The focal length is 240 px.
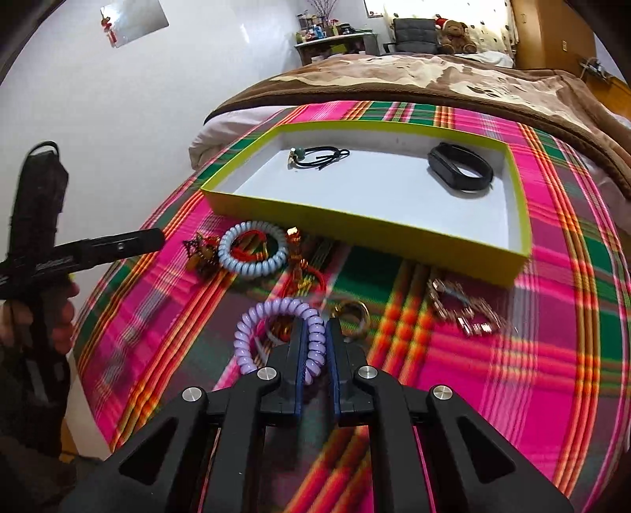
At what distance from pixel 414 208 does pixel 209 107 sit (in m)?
1.705

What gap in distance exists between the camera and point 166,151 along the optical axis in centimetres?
114.7

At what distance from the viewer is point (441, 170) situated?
18.5cm

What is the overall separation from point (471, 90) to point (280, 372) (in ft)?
3.121

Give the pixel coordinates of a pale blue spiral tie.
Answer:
(252, 248)

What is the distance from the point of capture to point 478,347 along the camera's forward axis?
0.106 m

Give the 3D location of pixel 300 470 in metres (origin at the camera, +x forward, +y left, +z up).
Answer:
(0.090, 0.007, -0.104)

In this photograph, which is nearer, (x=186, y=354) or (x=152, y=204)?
(x=186, y=354)

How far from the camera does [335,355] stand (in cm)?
8.9

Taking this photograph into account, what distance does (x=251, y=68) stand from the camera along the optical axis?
142.7 centimetres

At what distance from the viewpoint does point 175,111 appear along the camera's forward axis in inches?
42.69

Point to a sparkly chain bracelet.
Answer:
(461, 311)

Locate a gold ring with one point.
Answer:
[352,313]

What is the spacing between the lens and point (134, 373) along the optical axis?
0.475ft

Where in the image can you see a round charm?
[299, 153]

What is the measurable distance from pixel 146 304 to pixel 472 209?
29.9 centimetres

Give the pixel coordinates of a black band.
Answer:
(461, 166)

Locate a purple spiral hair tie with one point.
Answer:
[272, 310]

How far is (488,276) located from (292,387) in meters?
0.127

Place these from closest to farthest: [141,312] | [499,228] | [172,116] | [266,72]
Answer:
[499,228]
[141,312]
[172,116]
[266,72]

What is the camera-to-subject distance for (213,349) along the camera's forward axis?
0.485 ft

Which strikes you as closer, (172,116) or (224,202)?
(224,202)

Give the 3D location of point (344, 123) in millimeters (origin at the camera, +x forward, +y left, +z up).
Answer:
(245, -36, 164)
